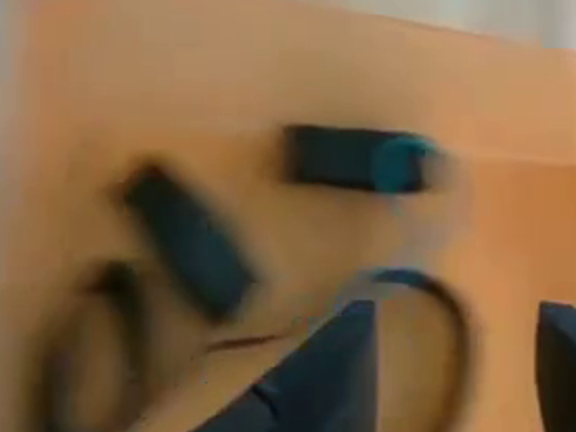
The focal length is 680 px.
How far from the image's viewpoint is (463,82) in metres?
0.256

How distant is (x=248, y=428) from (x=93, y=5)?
8.29 inches

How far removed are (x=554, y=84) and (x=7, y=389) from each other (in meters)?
0.220

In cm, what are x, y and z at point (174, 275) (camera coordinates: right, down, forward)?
(-3.4, 1.9, 22.0)

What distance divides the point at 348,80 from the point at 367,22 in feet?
0.072

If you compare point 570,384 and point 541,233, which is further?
point 541,233

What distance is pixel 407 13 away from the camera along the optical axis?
277mm

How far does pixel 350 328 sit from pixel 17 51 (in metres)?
0.184

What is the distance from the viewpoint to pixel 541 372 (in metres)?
0.098

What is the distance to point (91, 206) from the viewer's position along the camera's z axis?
225 mm

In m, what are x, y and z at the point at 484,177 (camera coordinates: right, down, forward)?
(0.078, -0.015, 0.263)

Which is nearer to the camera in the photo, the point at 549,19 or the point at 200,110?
the point at 200,110

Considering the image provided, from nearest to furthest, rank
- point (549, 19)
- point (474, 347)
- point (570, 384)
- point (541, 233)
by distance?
point (570, 384), point (474, 347), point (541, 233), point (549, 19)

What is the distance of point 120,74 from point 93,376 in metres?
0.099

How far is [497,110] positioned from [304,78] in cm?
7.7

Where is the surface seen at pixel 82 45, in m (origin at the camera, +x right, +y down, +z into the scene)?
(-0.066, -0.056, 0.241)

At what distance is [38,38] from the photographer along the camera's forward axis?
9.38 inches

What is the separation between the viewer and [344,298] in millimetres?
232

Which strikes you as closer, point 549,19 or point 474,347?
point 474,347

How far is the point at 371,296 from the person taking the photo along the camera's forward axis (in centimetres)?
23.3

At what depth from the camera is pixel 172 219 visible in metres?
0.223

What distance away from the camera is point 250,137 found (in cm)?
24.5

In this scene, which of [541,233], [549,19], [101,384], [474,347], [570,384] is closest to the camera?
[570,384]
